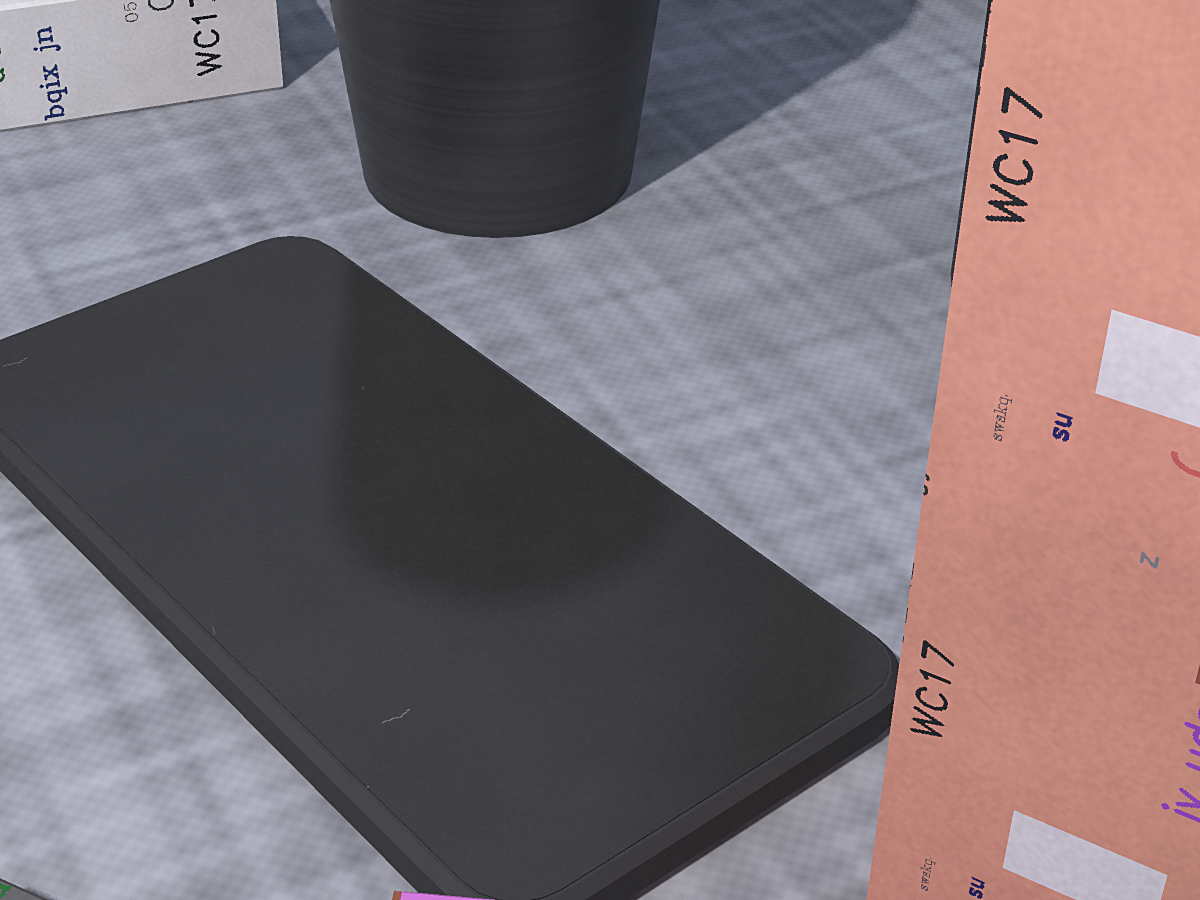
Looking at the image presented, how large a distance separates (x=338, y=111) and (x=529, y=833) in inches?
8.43

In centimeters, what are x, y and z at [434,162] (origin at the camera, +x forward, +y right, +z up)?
(38.1, -3.1, 5.3)

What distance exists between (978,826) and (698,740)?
89 mm

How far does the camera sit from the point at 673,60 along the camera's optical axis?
0.45 m

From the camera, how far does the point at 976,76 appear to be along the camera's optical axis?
1.471 feet

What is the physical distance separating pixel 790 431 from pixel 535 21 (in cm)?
8.5

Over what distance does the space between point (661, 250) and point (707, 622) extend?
0.12 metres

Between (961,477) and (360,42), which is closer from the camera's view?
(961,477)

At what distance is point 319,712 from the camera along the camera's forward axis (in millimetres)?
275

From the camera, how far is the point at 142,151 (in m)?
0.41

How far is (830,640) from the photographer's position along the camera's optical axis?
288 mm

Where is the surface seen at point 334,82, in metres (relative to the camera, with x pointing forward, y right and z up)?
(0.441, -0.057, 0.079)

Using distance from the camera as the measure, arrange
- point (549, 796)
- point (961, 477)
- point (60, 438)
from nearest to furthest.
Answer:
1. point (961, 477)
2. point (549, 796)
3. point (60, 438)

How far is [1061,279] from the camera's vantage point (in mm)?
152

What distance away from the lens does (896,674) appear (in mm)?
284

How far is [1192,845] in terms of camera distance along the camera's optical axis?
6.83 inches

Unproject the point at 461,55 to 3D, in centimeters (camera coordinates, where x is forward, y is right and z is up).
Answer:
(36.3, -2.4, 7.0)

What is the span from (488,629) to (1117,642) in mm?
135

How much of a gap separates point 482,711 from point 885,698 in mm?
55

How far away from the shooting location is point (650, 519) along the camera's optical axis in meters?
0.31

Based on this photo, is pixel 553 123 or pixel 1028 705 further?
pixel 553 123

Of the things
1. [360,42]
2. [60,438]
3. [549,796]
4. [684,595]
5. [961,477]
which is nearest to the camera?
[961,477]
